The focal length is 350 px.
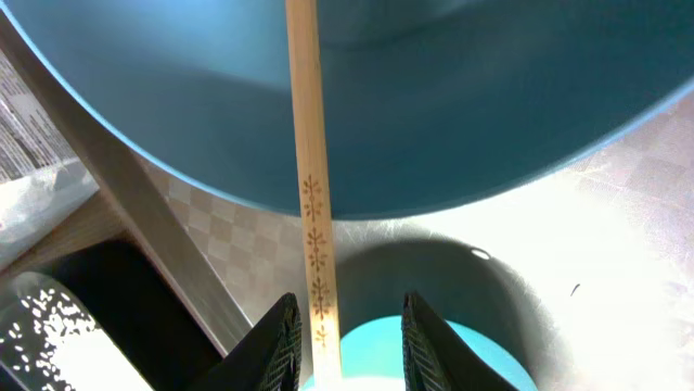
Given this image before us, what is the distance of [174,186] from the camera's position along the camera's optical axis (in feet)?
0.567

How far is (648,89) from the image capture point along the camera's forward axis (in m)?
0.065

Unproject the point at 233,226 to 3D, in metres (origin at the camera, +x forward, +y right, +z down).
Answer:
(0.171, -0.053, 0.016)

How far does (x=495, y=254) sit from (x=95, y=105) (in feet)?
0.478

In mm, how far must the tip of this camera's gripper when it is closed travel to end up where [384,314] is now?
74

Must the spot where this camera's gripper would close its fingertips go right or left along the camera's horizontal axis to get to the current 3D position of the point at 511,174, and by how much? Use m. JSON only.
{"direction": "right", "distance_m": 0.037}

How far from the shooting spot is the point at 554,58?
88 millimetres

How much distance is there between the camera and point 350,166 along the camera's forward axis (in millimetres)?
103

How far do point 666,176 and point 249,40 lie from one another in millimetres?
145

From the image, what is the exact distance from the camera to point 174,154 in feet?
0.347

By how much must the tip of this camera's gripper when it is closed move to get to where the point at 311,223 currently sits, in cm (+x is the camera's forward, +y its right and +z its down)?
(-0.8, -0.8, -2.8)

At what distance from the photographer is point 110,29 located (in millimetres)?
115

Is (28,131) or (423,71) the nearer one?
(423,71)

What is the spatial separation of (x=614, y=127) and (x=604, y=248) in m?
0.077

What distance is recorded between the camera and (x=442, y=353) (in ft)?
0.205

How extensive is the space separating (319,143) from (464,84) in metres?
0.051

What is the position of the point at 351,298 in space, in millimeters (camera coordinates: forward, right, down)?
(165, 4, 49)

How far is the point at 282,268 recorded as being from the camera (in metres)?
0.172

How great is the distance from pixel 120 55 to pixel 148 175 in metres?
0.075

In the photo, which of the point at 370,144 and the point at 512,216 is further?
the point at 512,216

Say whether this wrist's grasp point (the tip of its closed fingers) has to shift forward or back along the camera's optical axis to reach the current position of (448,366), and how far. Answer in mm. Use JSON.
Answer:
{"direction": "back", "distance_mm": 36}

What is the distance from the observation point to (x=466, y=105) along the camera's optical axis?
0.099 m

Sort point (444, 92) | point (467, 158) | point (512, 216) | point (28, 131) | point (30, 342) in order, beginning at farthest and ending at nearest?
point (30, 342) → point (28, 131) → point (512, 216) → point (444, 92) → point (467, 158)

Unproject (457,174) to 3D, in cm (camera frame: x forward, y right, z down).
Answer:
(8.5, 2.7, -0.5)

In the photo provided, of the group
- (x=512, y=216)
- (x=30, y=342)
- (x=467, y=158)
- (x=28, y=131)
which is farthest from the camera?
(x=30, y=342)

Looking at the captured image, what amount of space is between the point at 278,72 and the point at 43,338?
0.986 feet

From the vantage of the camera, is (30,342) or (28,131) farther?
(30,342)
